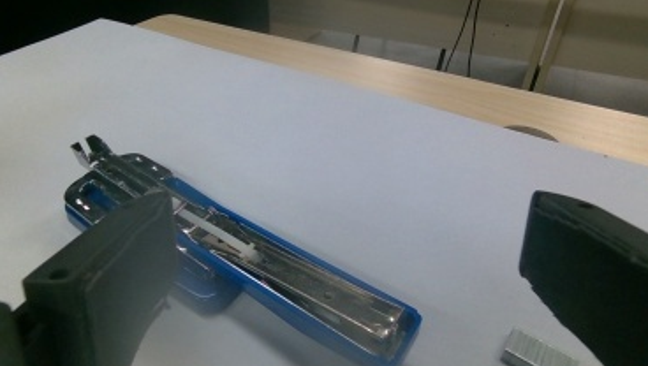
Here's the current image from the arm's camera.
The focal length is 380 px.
Is it the stapler near (249,263) or the spot at (441,243) that's farther from the camera?
Answer:
I think the spot at (441,243).
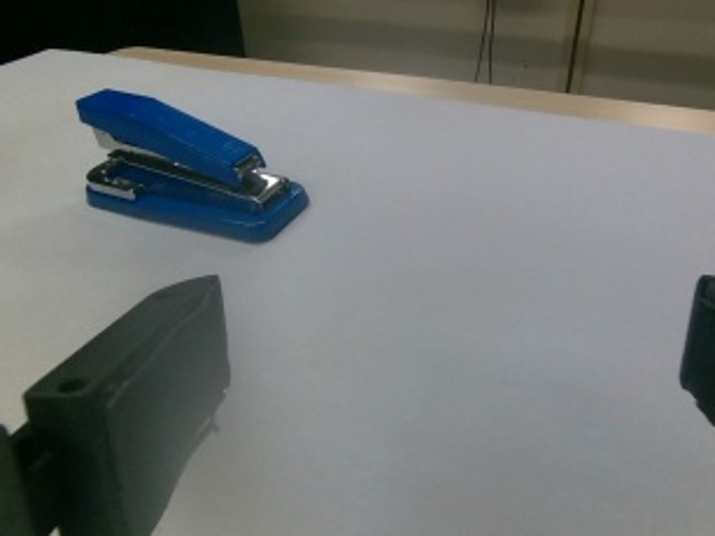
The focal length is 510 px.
Is it the stapler near (187,161) or the spot at (273,15) that's farther from the camera?
Answer:
I think the spot at (273,15).
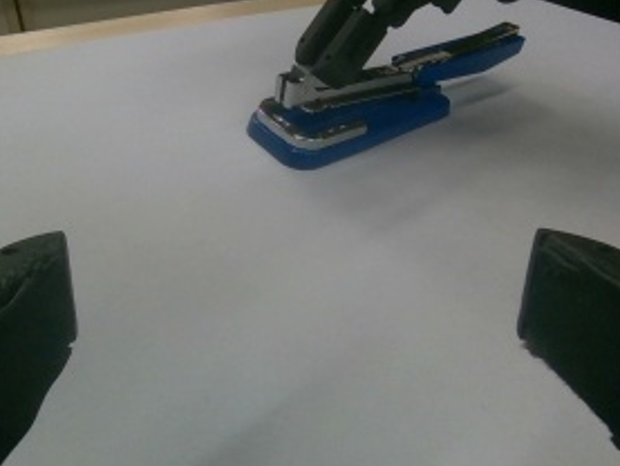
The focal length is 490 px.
Is it the stapler near (377,108) or the spot at (323,406) that's farther from the camera?
Answer:
I think the stapler near (377,108).
